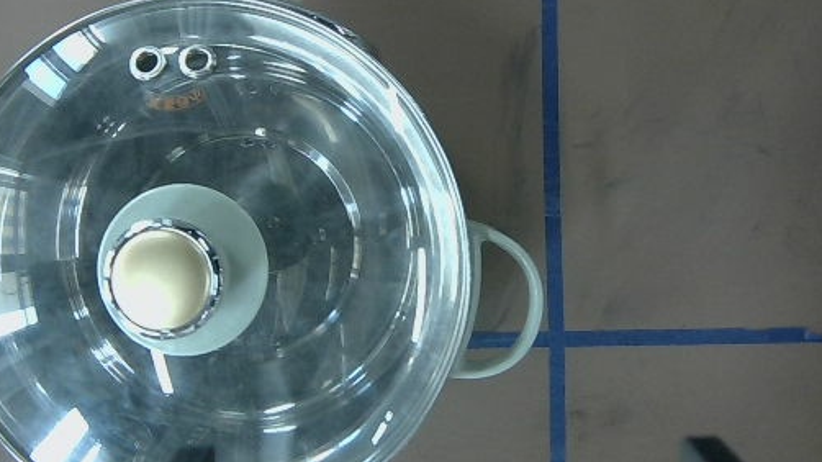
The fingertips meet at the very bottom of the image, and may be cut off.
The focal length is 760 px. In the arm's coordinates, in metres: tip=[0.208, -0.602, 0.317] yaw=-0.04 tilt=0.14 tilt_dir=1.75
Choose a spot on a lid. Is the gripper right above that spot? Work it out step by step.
Lid: at (202, 233)
Spot straight below the gripper: (426, 319)
Gap right in the image ~ -0.086 m
Gap up in the image ~ 0.044 m
Image right, in the arm's axes = (cos(yaw), sin(yaw)) = (cos(-0.04), sin(-0.04)) = (0.999, -0.040)
Image up, in the arm's axes = (-sin(yaw), cos(yaw)) = (0.040, 0.999)
Move = gap right * image right + gap up * image up = -0.086 * (0.999, -0.040) + 0.044 * (0.040, 0.999) = (-0.084, 0.047) m
Target = tip + move = (0.208, -0.602) + (-0.084, 0.047) = (0.124, -0.555) m
Length of the move = sqrt((-0.084)**2 + 0.047**2) = 0.096 m
Lined up (within 0.02 m)? 0.096 >= 0.02, so no
